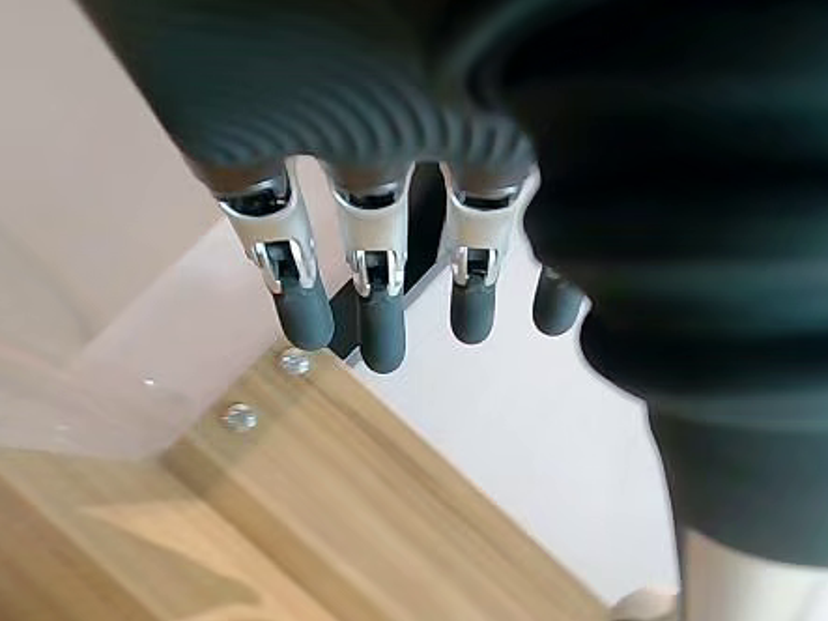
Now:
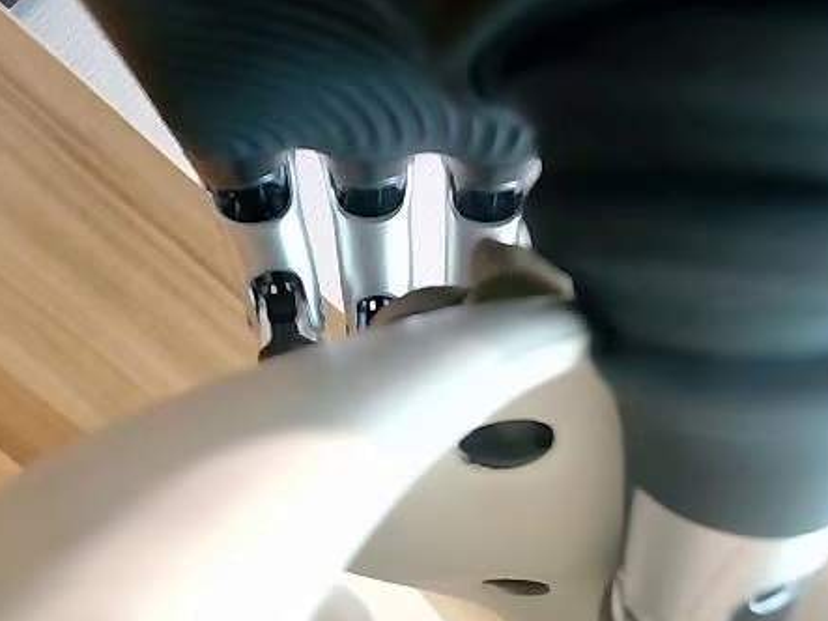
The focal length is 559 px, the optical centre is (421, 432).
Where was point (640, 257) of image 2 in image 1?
on the gripper
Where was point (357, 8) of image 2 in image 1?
on the gripper
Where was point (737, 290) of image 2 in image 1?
on the gripper
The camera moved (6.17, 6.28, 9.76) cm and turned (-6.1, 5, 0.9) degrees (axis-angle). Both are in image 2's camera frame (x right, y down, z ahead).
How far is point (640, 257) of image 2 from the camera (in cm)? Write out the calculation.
Match in image 1: it moves with the camera, so can't triangulate
Depth ≈ 4.6 cm
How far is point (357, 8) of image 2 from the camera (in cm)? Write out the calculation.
Match in image 1: it moves with the camera, so can't triangulate
Depth ≈ 5.0 cm
